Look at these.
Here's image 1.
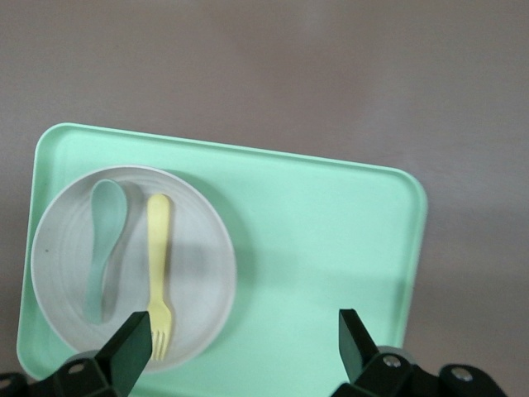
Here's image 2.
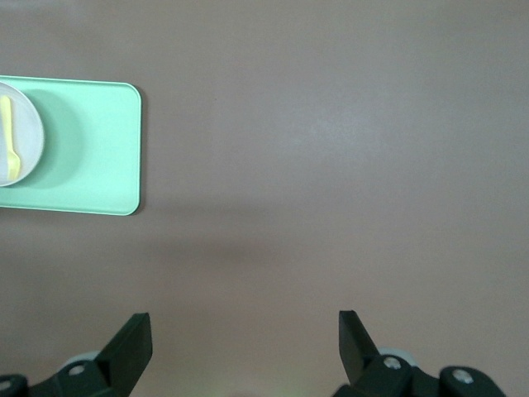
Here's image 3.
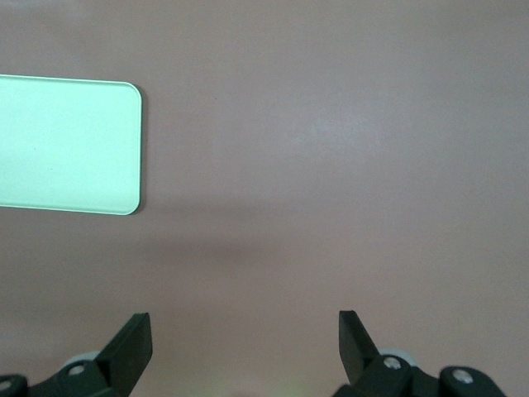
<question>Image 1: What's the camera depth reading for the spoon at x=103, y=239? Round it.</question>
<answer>Approximately 0.30 m.</answer>
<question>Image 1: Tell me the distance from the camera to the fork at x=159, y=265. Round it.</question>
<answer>Its depth is about 0.31 m.</answer>
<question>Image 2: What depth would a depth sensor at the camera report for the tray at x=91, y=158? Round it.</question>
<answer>Its depth is about 0.65 m.</answer>
